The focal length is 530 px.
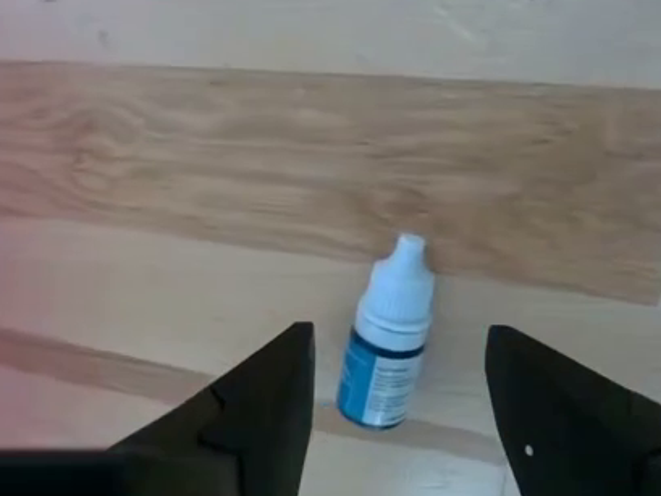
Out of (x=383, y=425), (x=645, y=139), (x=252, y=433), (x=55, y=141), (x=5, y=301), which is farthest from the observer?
(x=5, y=301)

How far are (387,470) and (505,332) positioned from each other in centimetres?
7.5

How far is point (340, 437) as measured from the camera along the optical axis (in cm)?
15.6

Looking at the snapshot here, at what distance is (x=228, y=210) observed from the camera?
0.145m

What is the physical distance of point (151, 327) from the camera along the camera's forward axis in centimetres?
16.8

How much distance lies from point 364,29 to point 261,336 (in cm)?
8.8

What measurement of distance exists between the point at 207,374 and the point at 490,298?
0.091 metres

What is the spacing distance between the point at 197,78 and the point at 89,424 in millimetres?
131

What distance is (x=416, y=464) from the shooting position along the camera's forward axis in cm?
15.0

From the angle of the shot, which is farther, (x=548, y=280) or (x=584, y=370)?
(x=548, y=280)

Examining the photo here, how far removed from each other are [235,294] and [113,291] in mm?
43

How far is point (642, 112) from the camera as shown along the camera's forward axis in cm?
10.5

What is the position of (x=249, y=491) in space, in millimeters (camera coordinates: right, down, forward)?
(-10, 29, 63)

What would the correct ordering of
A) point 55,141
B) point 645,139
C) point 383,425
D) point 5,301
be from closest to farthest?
point 645,139
point 383,425
point 55,141
point 5,301

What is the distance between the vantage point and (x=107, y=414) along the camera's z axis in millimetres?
187

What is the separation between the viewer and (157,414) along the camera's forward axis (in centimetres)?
17.9

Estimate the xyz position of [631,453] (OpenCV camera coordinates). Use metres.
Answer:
(0.035, 0.024, 0.059)

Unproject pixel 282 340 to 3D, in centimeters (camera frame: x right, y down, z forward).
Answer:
(-0.9, 1.7, 9.7)

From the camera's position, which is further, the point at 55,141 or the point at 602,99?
the point at 55,141

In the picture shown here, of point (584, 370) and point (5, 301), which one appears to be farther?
point (5, 301)

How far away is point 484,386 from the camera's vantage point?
13.5cm

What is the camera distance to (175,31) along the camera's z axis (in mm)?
135

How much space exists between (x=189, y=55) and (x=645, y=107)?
10.7cm
